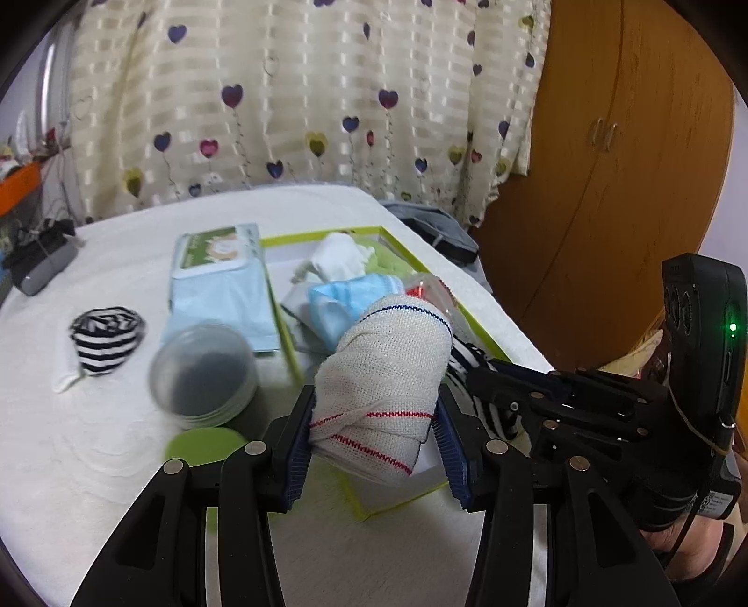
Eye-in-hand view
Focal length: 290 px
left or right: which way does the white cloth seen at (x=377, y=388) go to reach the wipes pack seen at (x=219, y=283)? Left
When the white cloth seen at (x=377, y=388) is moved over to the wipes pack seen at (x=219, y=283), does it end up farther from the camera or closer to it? Farther
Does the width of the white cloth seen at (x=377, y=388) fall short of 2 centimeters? No
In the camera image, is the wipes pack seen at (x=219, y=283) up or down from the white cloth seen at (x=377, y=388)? Up
